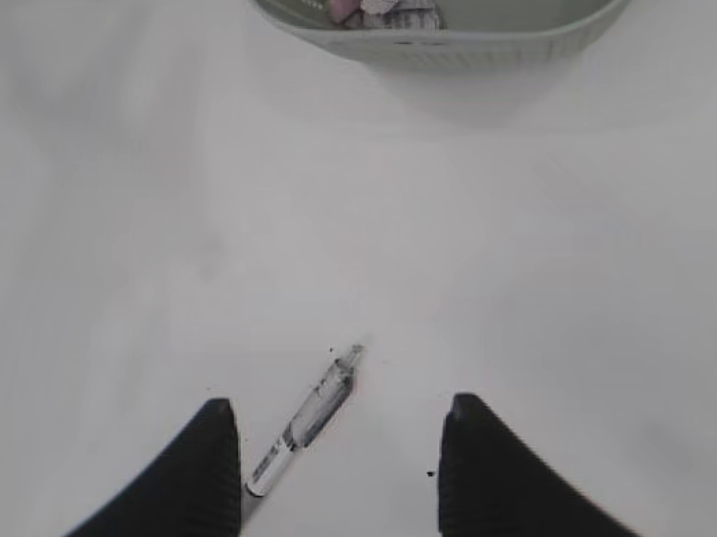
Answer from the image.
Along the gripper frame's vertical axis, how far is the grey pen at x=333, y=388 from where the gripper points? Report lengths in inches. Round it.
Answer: down by 5 in
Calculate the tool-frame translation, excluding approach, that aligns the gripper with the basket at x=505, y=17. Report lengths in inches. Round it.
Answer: right by 3 in and up by 2 in
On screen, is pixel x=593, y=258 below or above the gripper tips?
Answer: above
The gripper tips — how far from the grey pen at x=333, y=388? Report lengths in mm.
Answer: 217 mm
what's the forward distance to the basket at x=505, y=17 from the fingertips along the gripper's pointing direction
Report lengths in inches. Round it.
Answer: 9 in
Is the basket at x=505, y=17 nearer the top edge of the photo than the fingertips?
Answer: yes
